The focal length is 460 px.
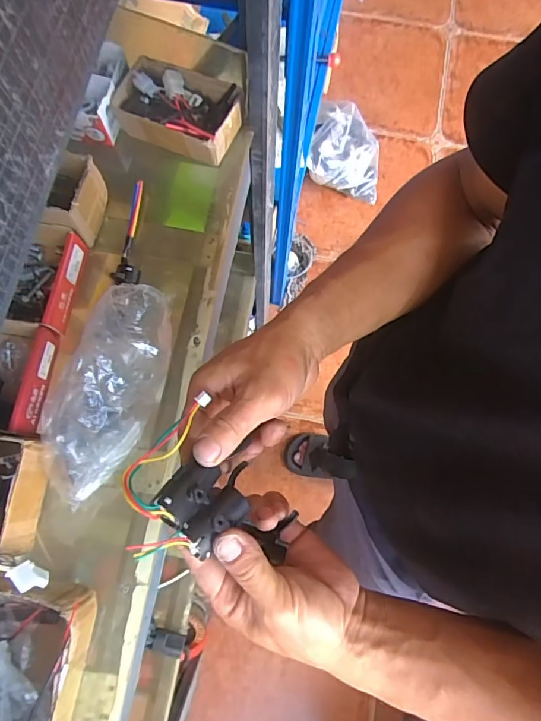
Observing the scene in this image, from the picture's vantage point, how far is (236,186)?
1.790 feet

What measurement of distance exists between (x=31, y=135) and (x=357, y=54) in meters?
1.676

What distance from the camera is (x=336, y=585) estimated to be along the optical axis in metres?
0.315

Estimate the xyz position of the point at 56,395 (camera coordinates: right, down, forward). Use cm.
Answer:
(-20.1, 3.2, 43.7)

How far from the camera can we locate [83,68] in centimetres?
16.9

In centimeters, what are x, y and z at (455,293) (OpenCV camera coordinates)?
(11.8, -4.3, 29.5)

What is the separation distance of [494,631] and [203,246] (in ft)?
1.432

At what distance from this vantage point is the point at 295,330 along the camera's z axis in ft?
1.037

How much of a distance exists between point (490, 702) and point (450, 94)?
5.485ft

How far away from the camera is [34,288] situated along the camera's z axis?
0.495 metres

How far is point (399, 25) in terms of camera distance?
1.499 m

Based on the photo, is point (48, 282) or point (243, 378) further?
point (48, 282)

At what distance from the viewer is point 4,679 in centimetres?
37.1

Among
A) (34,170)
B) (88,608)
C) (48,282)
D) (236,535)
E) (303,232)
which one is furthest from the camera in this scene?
(303,232)

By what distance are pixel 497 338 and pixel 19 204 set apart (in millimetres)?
232

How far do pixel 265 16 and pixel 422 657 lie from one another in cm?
52.1

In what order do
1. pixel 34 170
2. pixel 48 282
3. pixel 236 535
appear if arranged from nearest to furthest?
pixel 34 170 → pixel 236 535 → pixel 48 282

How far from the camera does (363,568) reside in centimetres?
59.5

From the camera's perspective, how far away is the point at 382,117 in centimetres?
144.6

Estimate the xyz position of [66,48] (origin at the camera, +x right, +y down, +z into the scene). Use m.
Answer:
(-0.070, -0.107, 0.155)

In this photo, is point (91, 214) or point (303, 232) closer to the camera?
point (91, 214)

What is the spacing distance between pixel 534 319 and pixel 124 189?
76.1 centimetres

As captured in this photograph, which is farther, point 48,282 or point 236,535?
point 48,282
